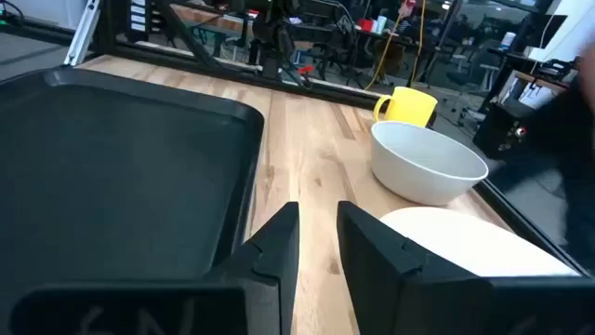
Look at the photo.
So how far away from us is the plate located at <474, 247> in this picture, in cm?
35.0 cm
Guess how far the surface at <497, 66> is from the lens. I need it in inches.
164.3 in
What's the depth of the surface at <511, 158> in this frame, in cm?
338.6 cm
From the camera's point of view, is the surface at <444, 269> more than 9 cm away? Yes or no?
No
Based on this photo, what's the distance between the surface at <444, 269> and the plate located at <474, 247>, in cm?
34.5 cm
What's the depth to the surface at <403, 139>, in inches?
19.1 in
